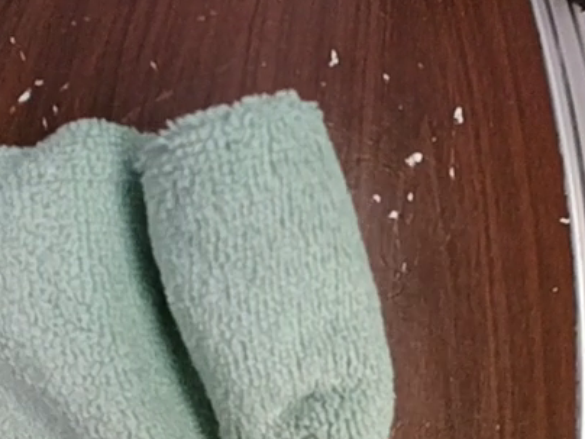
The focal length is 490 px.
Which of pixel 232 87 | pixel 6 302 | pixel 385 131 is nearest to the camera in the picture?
pixel 6 302

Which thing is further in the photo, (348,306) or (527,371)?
(527,371)

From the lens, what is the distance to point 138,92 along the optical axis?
11.6 centimetres

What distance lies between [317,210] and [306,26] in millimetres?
85

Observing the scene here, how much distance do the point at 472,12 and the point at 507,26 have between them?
24mm

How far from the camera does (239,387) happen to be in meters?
0.081

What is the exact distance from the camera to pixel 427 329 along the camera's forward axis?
0.449 ft

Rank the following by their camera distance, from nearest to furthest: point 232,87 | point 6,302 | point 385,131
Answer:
1. point 6,302
2. point 232,87
3. point 385,131

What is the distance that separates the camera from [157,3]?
0.410ft

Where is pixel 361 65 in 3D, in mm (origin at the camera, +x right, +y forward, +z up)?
(22, 152, 50)

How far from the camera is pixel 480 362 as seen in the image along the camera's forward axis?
14.3 cm

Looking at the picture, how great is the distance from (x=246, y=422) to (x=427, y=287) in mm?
79

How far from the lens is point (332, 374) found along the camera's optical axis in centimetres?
8.2

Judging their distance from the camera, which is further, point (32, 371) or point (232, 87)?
point (232, 87)

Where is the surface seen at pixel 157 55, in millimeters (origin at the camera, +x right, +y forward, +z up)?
(-36, 121, 43)

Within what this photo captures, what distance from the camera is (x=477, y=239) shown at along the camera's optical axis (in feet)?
0.511

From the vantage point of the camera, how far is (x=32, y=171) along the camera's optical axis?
77 mm

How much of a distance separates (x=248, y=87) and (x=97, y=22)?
4.6cm

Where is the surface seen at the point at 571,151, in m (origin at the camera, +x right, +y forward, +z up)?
(0.130, 0.200, 0.033)

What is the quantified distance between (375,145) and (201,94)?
0.180 feet

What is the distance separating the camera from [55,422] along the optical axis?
7.5 centimetres

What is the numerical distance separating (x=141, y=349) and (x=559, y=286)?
0.527 feet
